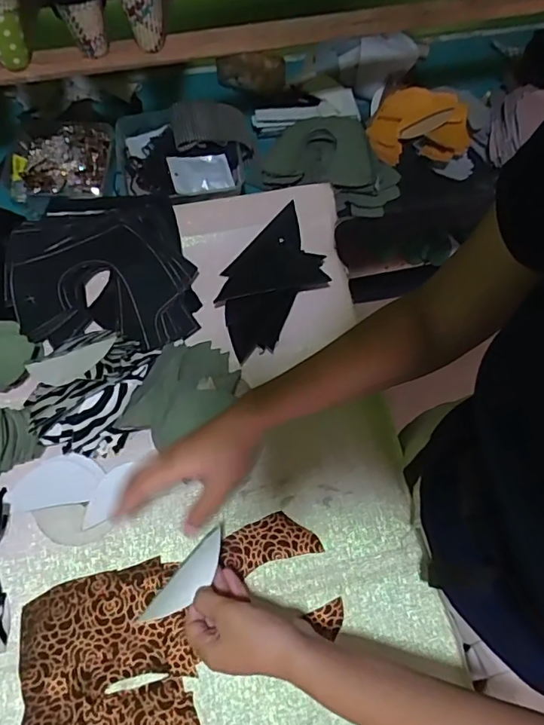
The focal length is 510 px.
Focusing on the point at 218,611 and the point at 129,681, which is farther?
the point at 129,681

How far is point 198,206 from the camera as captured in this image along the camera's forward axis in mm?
697

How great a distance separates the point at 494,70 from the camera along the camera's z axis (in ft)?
3.424

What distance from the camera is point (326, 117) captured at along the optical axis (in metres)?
0.904

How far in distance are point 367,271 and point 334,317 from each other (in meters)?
0.726

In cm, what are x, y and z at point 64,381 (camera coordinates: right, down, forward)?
(-22.0, 2.0, 54.0)

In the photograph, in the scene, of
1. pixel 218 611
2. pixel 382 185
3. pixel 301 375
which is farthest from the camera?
pixel 382 185

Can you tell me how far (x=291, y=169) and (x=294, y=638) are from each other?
74.1 centimetres

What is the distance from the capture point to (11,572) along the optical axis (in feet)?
1.684

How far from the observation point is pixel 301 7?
84.6 cm

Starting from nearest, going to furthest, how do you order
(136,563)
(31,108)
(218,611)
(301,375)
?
(218,611) → (301,375) → (136,563) → (31,108)

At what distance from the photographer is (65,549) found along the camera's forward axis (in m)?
0.523

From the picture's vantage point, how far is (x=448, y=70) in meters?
1.059

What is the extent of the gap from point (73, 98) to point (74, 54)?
1.188ft

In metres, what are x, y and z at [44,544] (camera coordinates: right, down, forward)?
(-0.234, 0.187, 0.524)

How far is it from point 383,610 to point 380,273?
0.968 meters

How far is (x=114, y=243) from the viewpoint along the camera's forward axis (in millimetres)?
638

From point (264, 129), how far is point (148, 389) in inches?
23.26

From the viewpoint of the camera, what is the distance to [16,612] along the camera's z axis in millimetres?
499

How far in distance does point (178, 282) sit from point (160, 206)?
0.130m

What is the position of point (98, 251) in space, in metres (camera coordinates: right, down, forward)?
(-0.216, -0.138, 0.634)

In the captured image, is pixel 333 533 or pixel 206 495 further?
pixel 333 533
